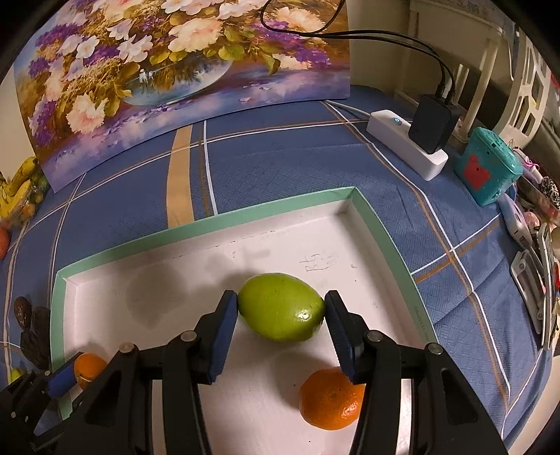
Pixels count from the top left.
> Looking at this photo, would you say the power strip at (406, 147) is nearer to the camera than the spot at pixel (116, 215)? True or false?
False.
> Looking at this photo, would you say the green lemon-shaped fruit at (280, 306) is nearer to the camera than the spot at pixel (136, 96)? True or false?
True.
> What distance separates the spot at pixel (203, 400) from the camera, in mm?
About 106 millimeters.
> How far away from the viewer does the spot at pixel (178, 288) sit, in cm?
About 14.7 centimeters.
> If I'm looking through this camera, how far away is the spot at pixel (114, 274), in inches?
About 5.9 inches.
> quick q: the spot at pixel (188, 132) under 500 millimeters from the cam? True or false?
True.
